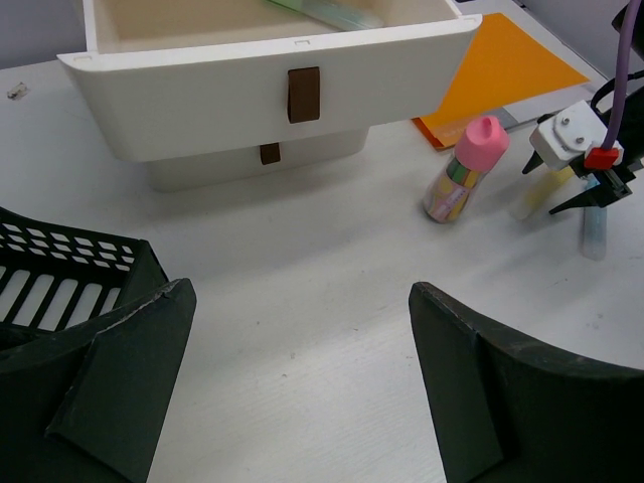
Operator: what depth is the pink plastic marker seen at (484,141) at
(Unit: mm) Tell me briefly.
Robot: Estimated at 353 millimeters.
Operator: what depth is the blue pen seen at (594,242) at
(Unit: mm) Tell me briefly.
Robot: Estimated at 454 millimeters.
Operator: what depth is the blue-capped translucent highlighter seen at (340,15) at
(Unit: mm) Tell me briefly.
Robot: Estimated at 344 millimeters.
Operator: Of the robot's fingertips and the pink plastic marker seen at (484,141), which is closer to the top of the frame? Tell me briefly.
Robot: The pink plastic marker seen at (484,141) is closer to the top edge than the robot's fingertips.
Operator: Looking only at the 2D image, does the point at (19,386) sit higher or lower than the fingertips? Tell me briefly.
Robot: In the 2D image, the point at (19,386) appears lower than the fingertips.
